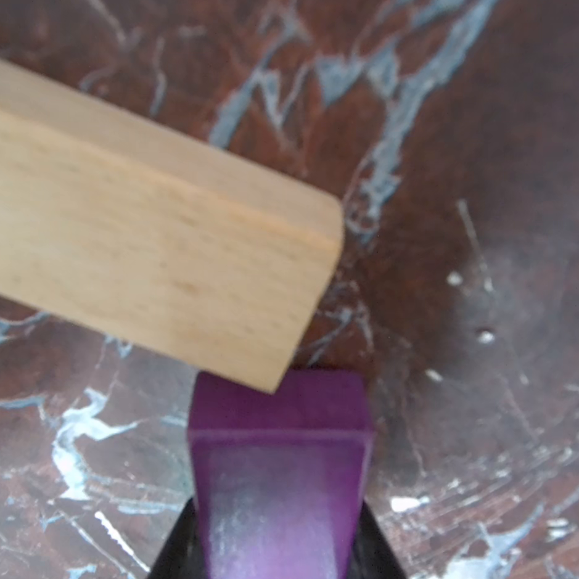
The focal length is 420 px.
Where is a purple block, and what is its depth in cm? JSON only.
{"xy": [280, 451], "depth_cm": 6.5}
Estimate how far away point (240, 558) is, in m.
0.08
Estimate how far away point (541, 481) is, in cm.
8.4
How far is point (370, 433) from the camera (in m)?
0.07
